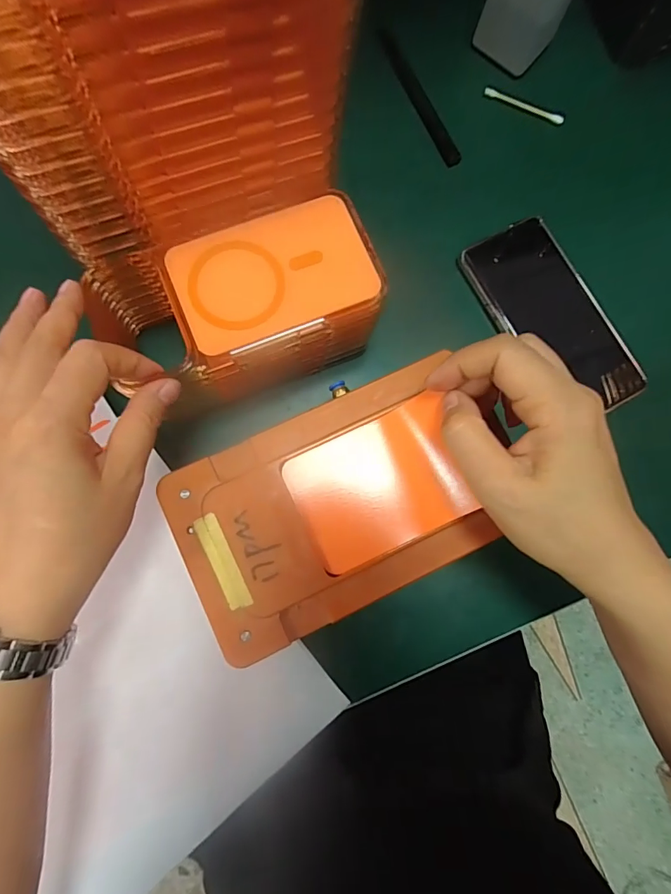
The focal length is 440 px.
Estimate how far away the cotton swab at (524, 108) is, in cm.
36.9
